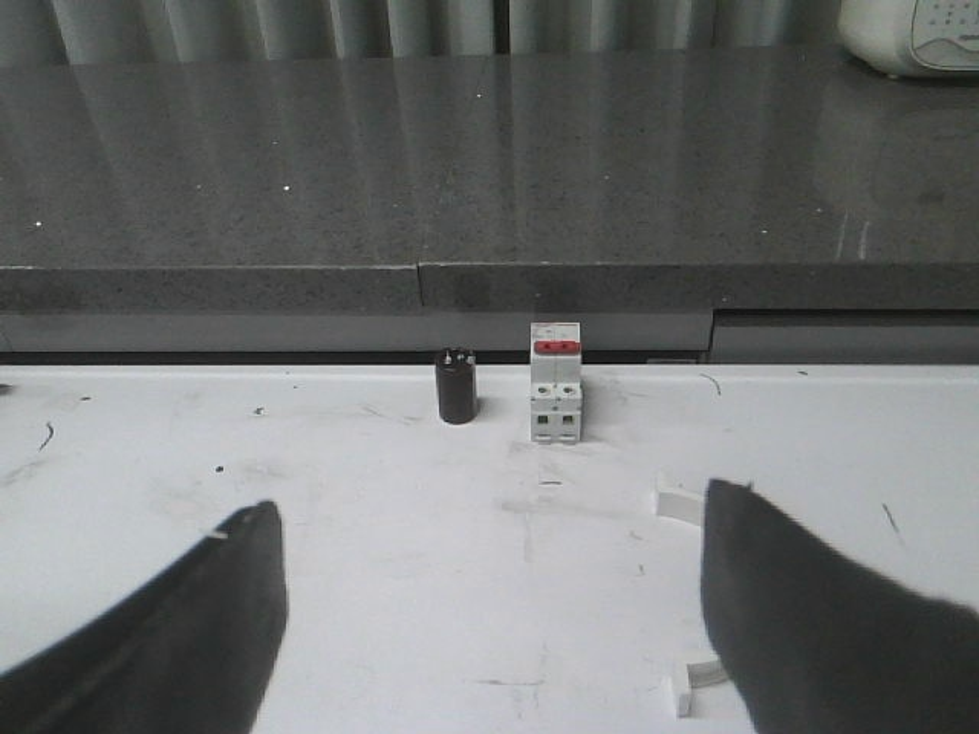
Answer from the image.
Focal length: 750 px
Compared with the jaws, is the breaker on the left or the right? -> Right.
how far to the dark cylinder from the fingertips
(in cm) Round it. -> Roughly 43 cm.
In the approach direction, what's the distance between the fingertips and the breaker, in cm? Round it. -> Roughly 39 cm.
